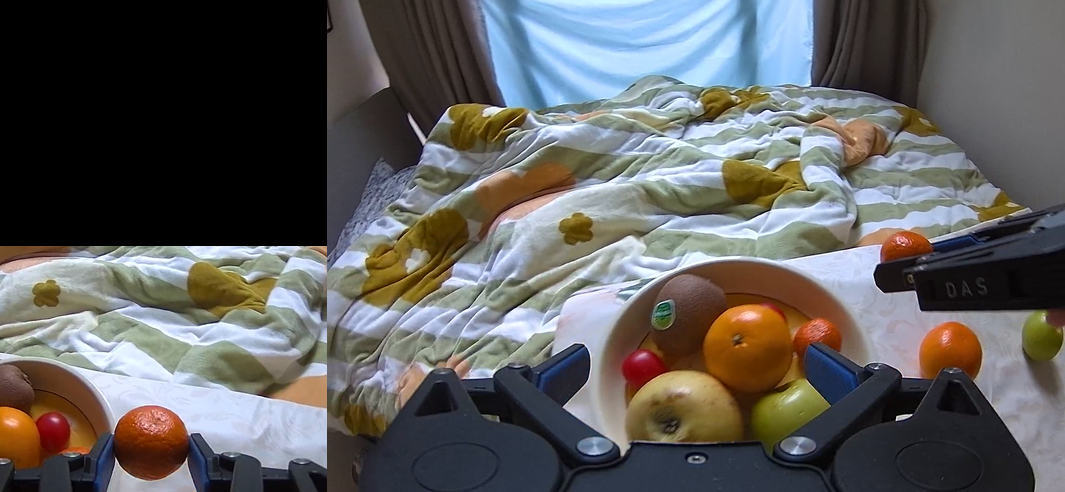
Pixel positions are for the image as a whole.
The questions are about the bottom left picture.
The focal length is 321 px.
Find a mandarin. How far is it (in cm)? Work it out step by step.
Position in the image: (151, 442)
Edges: (113, 443), (189, 443)
Apparent size = 189 − 113 = 76 px
Real size ≈ 3.1 cm
Distance = focal length × real size ÷ apparent size = 321 × 3.1 ÷ 76 = 13.1 cm
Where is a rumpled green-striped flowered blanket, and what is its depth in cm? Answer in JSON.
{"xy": [145, 293], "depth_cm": 61.6}
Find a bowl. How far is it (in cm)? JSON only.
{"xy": [102, 401], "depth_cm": 23.7}
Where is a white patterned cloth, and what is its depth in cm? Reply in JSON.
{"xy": [317, 436], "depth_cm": 24.0}
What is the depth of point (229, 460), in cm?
10.0
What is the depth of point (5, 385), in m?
0.24
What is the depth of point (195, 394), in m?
0.29
